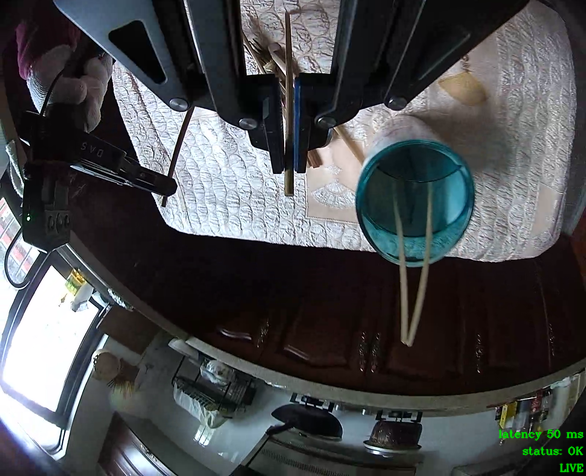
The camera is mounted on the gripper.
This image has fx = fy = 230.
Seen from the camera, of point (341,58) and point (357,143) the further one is point (357,143).
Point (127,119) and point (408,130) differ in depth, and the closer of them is point (408,130).
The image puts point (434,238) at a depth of 21 cm.
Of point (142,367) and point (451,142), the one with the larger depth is point (142,367).
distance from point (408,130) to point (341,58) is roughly 16 cm
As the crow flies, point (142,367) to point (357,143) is 178 cm.
